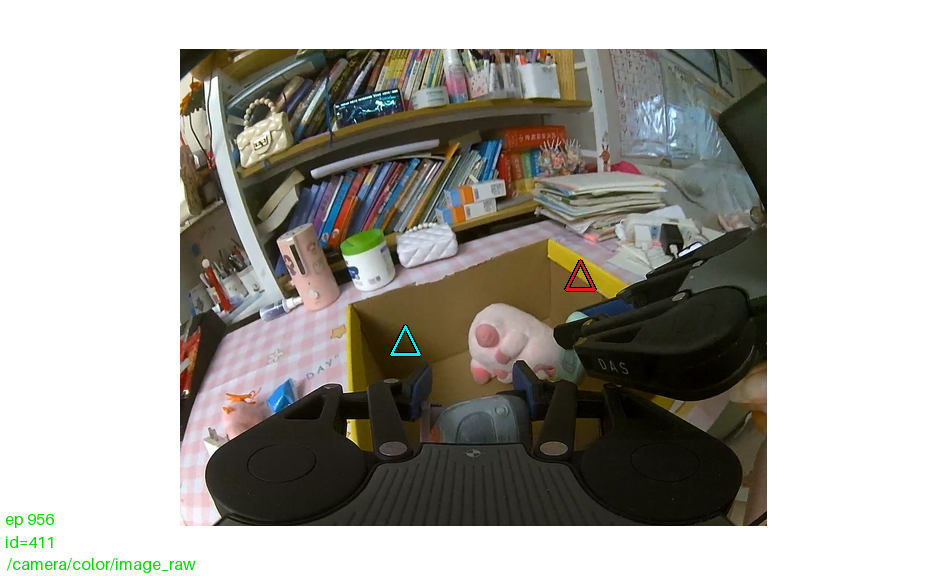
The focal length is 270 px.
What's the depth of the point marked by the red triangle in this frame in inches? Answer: About 10.6 inches
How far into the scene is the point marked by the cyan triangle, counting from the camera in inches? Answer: About 11.9 inches
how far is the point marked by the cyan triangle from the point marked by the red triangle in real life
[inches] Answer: About 8.0 inches
